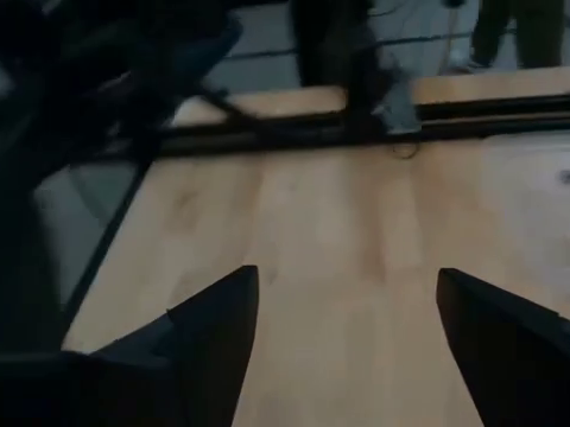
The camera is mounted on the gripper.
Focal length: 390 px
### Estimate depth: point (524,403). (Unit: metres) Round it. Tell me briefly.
Point (524,403) sits 0.07 m from the camera.

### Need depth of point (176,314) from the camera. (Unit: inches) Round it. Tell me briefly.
Looking through the camera, point (176,314) is about 3 in away.

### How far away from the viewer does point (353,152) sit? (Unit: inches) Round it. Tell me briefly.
Point (353,152) sits 23 in from the camera.

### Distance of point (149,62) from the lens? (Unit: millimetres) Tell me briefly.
From where the picture was taken, point (149,62) is about 241 mm away.

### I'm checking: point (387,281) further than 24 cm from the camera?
yes

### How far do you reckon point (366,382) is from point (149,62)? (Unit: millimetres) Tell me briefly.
The real-world distance between point (366,382) and point (149,62) is approximately 326 mm.

